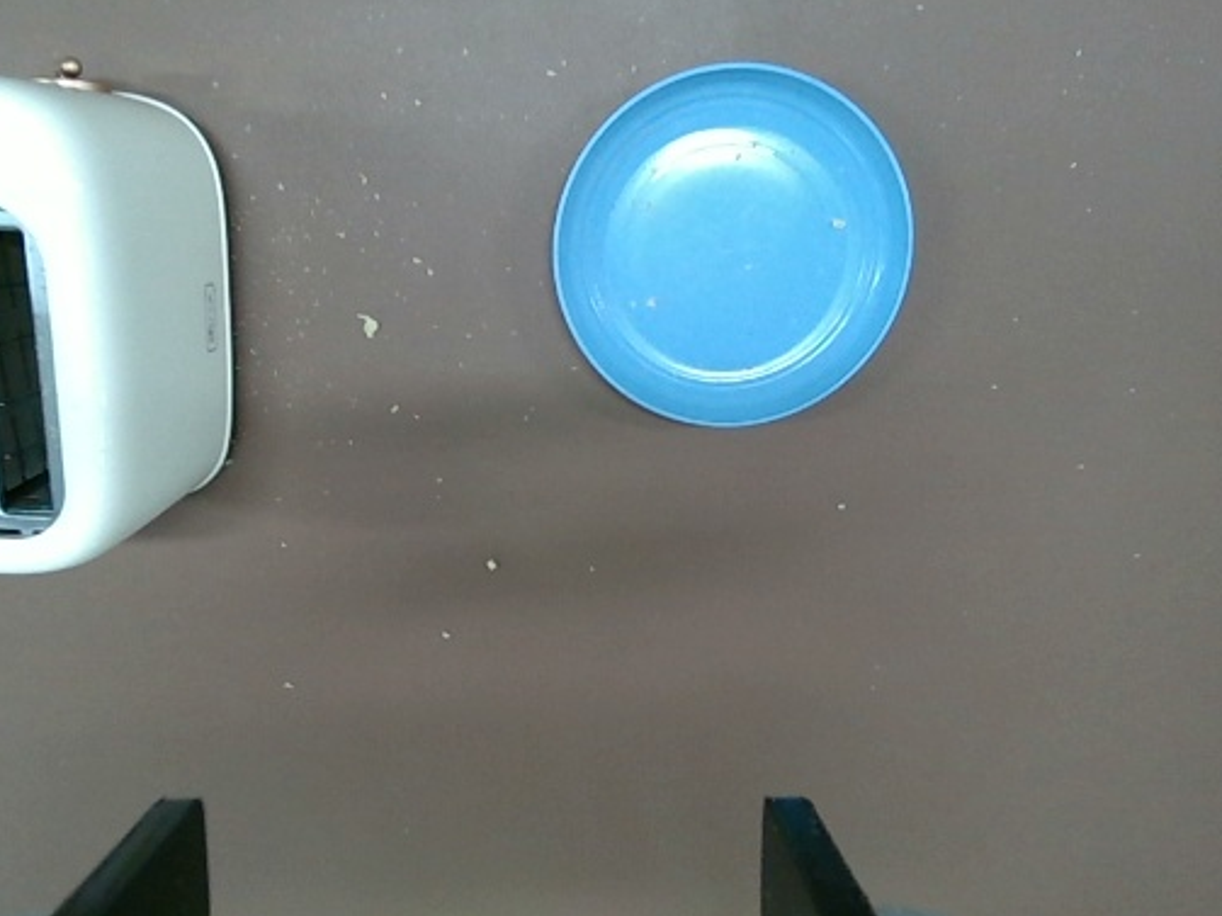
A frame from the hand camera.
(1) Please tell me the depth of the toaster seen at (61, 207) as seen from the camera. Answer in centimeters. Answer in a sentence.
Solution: The distance between the lens and the toaster seen at (61, 207) is 39.1 cm.
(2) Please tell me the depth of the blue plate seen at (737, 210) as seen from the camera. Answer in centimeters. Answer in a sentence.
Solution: The distance between the lens and the blue plate seen at (737, 210) is 53.0 cm.
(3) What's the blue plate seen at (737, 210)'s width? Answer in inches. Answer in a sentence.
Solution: The real width of the blue plate seen at (737, 210) is roughly 7.8 in.
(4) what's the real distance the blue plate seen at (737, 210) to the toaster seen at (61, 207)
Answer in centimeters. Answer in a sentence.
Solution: The distance of the blue plate seen at (737, 210) from the toaster seen at (61, 207) is about 34.1 cm.
